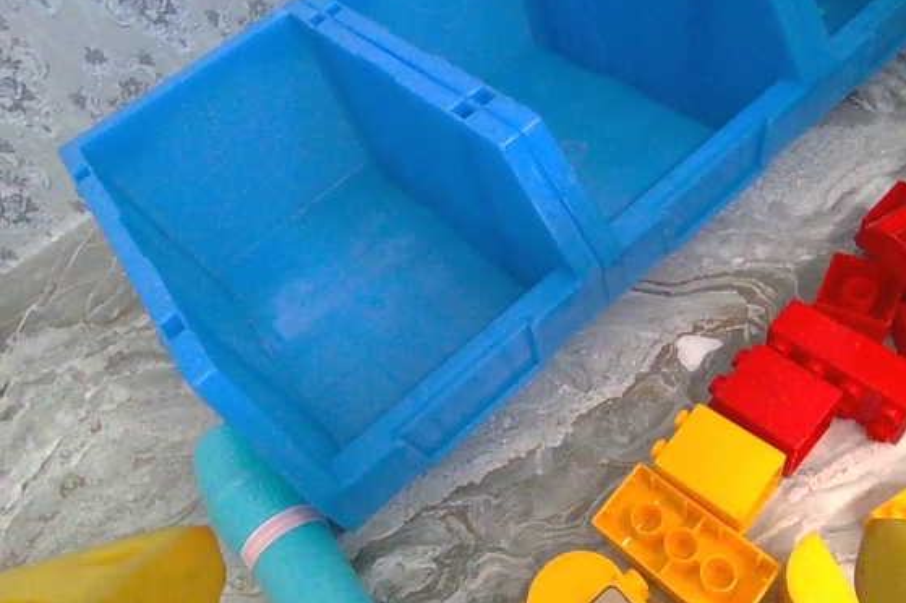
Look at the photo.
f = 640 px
(1) To decrease the gap between the teal cylinder located at x=310, y=595 and the orange legos by moving only the teal cylinder located at x=310, y=595, do I sweep it left or right in the image?
Solution: Right.
(2) From the camera's view, would pushing the teal cylinder located at x=310, y=595 on its left side make it slide toward the orange legos?
Solution: Yes.
